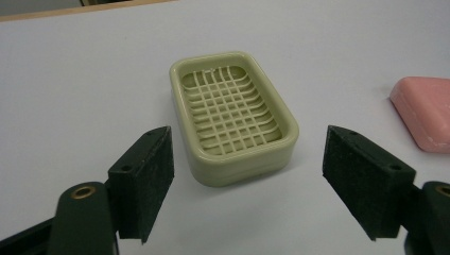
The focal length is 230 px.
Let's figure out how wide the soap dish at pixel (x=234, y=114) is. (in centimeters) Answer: Roughly 8.3 cm
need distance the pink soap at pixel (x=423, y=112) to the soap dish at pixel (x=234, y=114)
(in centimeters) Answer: Roughly 16.6 cm
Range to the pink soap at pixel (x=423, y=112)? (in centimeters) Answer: Roughly 20.0 cm
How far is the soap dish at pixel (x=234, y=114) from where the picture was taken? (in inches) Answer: Roughly 7.8 in
